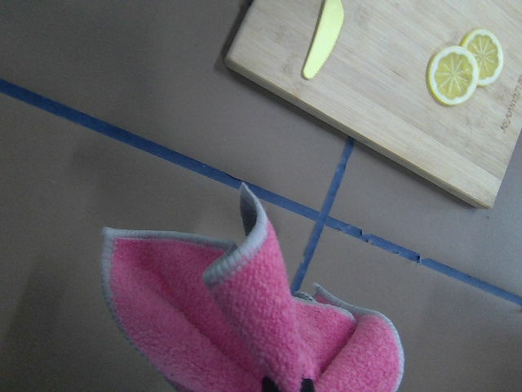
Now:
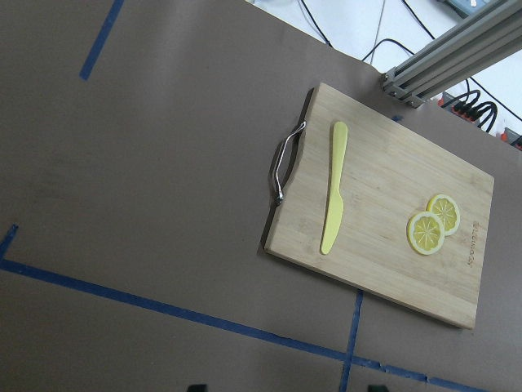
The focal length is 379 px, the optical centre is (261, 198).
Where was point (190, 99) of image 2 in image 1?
out of view
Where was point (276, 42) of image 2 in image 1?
out of view
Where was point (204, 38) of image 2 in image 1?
out of view
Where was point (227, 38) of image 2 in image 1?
out of view
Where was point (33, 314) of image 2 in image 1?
out of view
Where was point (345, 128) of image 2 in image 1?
out of view
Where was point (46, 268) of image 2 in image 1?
out of view
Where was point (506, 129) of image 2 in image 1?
out of view
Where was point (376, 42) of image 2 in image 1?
out of view
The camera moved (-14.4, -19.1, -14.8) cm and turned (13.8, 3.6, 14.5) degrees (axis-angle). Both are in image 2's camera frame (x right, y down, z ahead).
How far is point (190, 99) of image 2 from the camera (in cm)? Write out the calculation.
Match in image 1: out of view, so can't triangulate
Estimated depth ≈ 45.3 cm
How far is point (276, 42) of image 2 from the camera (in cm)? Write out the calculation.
Match in image 1: out of view, so can't triangulate
Estimated depth ≈ 51.2 cm
